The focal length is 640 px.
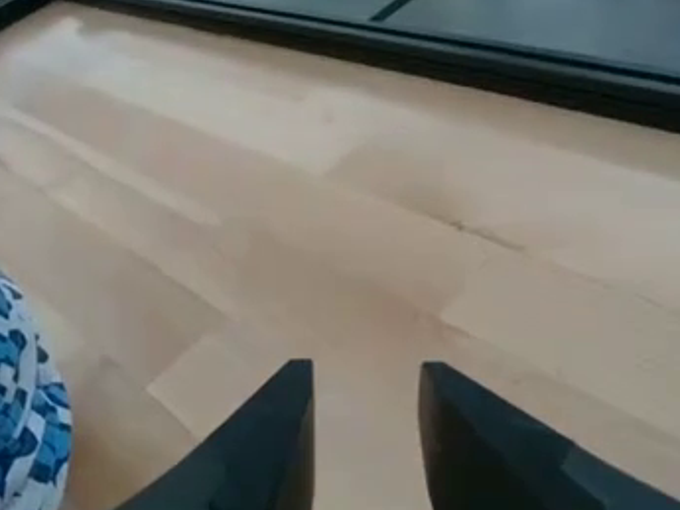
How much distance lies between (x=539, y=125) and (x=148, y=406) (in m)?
0.237

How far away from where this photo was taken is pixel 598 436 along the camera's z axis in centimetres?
20.8

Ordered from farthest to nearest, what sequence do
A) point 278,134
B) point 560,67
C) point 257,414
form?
point 278,134, point 560,67, point 257,414

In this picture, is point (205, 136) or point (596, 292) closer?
point (596, 292)

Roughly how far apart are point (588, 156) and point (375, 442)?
178 millimetres

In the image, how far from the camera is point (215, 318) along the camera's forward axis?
288mm

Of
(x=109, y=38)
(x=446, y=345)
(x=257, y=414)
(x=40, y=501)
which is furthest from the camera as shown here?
(x=109, y=38)

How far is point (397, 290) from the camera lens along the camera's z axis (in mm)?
276

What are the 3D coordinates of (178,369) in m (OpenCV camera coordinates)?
(-0.069, 0.049, 0.270)

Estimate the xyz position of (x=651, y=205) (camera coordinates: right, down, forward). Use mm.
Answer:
(133, -21, 280)

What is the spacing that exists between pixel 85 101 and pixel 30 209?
0.448 ft

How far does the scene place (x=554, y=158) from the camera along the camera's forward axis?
31.6cm

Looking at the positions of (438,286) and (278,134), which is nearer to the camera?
(438,286)

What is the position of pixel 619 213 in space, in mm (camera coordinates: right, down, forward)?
(120, -18, 280)

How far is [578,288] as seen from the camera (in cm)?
25.5

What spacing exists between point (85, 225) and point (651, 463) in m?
0.309

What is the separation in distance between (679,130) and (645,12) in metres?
2.357

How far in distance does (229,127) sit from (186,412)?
21.6cm

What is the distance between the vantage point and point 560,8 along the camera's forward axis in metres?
2.507

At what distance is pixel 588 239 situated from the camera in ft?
0.897

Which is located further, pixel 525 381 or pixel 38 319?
pixel 38 319

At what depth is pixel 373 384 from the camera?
9.55 inches

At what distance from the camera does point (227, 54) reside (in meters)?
0.495
